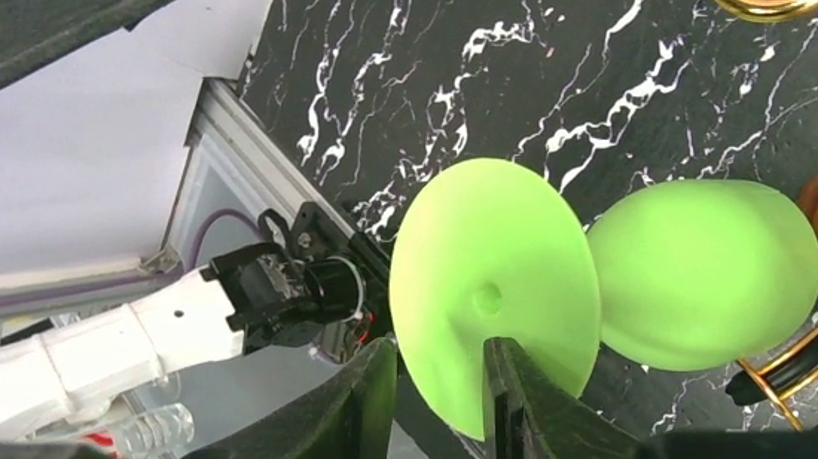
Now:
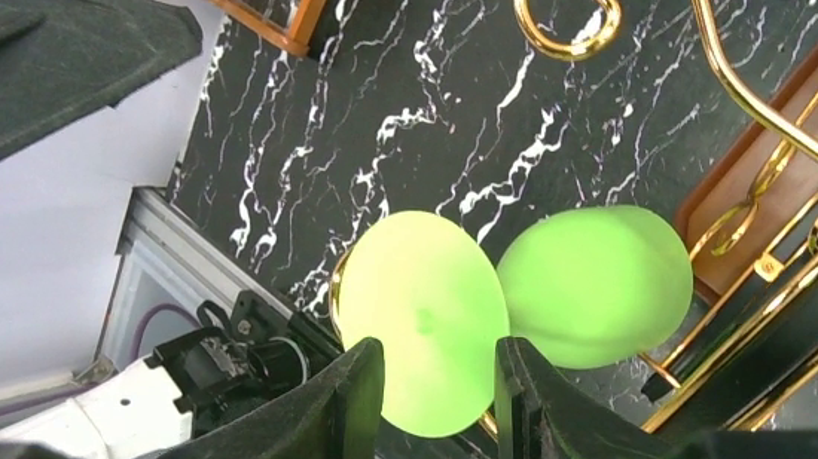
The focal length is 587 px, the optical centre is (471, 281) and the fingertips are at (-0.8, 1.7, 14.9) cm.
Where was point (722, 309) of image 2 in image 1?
out of view
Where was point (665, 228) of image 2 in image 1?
[803, 221]
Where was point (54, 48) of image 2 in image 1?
out of view
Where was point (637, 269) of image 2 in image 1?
[757, 267]
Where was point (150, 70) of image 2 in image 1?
out of view
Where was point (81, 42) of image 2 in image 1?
out of view
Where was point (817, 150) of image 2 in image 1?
out of view
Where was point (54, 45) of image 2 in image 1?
out of view
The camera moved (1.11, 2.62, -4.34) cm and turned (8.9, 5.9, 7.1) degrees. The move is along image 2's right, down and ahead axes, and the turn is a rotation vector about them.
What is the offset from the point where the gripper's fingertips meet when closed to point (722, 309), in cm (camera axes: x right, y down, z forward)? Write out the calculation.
Same point in image 1: out of view, so can't triangulate
Estimated depth ≈ 35.0 cm
Right of the camera = (x - centre x) * depth / focal length = (722 - 471) * 35.0 / 587 = 15.0 cm
Down from the camera = (y - centre y) * depth / focal length = (309 - 281) * 35.0 / 587 = 1.7 cm
Offset = (right, down, depth) - fingertips = (15.0, 1.7, 35.0) - (-0.8, 1.7, 14.9) = (15.8, 0.0, 20.1) cm
Between the fingers? no
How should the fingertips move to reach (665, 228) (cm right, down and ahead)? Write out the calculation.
Same point in image 1: (803, 221)
Lens distortion: small
Corrected for the turn = (803, 221) rotated by (-8.9, -5.9, -7.1) degrees = (721, 278)
Parallax in x = 721 - 665 = 56 px
Pixels from centre = 721 - 471 = 250 px
Depth = (focal length * move right - pixels from centre * move ahead) / parallax = (587 * 1.11 - 250 * (-4.34)) / 56 = (651.57 - (-1085)) / 56 = 1736.57 / 56 = 31.0 cm
Right of the camera = (x - centre x) * depth / focal length = (665 - 471) * 31.0 / 587 = 10.2 cm
Down from the camera = (y - centre y) * depth / focal length = (228 - 281) * 31.0 / 587 = -2.8 cm
Offset = (right, down, depth) - fingertips = (10.2, -2.8, 31.0) - (-0.8, 1.7, 14.9) = (11.0, -4.5, 16.1) cm
Between the fingers? no
